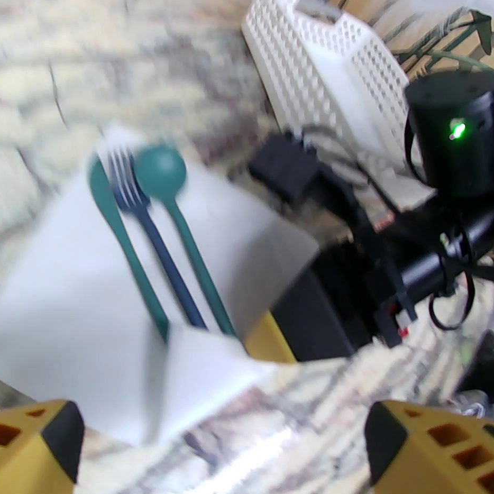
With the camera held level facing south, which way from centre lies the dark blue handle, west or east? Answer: east
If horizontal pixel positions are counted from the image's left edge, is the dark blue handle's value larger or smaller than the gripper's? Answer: smaller
